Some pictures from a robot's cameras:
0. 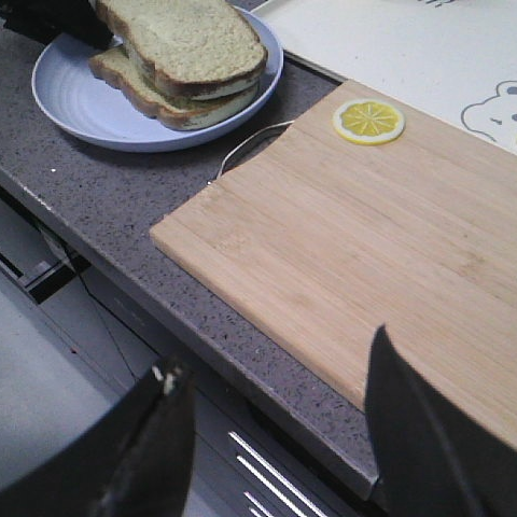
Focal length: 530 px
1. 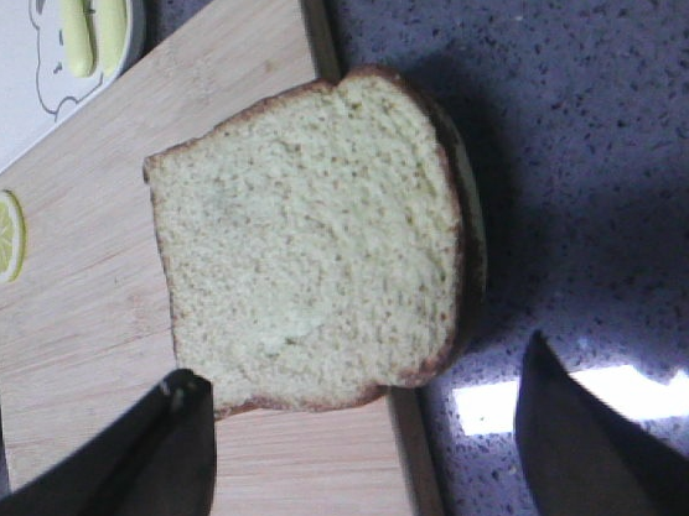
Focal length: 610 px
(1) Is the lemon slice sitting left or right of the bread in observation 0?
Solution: right
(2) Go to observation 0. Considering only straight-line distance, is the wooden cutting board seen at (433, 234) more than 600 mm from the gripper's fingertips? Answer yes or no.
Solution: no
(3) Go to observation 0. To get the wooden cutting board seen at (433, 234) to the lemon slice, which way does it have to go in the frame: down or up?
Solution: up
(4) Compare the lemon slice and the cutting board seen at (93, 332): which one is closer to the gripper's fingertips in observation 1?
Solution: cutting board
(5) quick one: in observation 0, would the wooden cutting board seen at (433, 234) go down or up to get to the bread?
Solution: up
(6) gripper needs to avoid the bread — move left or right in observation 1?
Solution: right
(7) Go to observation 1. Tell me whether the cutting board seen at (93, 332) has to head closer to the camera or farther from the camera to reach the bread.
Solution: closer
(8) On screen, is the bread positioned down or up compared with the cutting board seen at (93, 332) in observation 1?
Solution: up
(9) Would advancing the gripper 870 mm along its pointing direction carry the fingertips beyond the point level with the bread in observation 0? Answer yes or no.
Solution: yes
